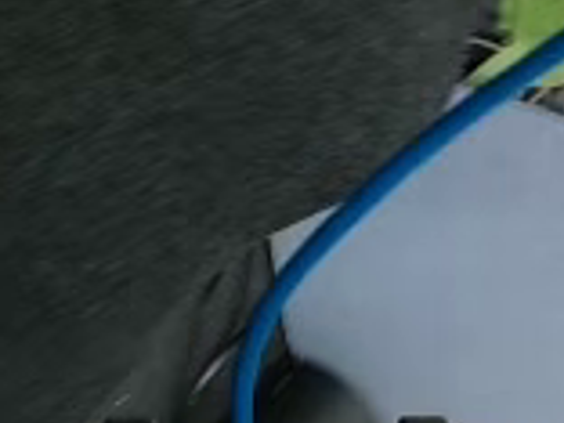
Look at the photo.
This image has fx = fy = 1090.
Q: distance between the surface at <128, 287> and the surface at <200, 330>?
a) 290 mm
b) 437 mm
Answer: b
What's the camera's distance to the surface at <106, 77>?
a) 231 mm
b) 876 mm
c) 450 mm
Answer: c
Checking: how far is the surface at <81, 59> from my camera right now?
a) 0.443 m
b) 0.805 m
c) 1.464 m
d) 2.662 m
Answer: a
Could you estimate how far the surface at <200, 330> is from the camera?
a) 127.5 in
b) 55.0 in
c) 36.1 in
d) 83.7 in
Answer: c
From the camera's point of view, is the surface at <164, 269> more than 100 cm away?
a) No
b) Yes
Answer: a
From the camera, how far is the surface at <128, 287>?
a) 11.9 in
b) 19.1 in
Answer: b
